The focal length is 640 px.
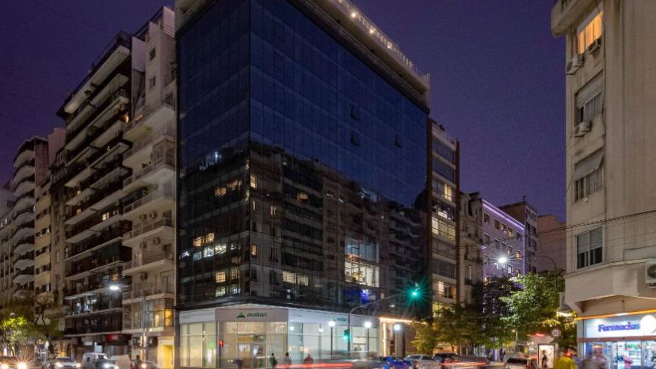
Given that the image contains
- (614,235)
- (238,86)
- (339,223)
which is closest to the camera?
(614,235)

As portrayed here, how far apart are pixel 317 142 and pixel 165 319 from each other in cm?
2116

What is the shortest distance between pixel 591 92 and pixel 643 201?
6.08 metres

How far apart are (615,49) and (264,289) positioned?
1247 inches

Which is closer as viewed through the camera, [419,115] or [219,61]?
[219,61]

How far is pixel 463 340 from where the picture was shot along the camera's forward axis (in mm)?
61837

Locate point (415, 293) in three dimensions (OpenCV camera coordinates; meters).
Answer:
(5.87, 7.38, 44.54)

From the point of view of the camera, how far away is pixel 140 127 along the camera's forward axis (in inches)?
2463

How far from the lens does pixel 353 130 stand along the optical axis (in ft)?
213

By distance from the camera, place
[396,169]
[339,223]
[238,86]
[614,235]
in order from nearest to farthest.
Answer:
[614,235]
[238,86]
[339,223]
[396,169]

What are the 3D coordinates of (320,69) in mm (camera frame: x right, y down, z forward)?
(-728, -10850, 59586)

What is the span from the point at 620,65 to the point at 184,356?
41781mm

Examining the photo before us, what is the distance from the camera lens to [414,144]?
7851cm

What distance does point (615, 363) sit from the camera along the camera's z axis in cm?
2886

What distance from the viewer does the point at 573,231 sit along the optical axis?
1152 inches

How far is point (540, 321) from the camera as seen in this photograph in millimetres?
36601

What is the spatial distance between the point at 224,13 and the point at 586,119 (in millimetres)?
33747

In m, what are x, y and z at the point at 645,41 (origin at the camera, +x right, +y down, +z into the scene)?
(11.62, -5.30, 24.61)

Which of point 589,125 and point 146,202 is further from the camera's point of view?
point 146,202

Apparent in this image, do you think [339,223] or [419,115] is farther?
[419,115]

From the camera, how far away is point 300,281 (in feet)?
178

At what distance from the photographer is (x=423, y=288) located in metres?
77.2

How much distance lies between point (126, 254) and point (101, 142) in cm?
1777
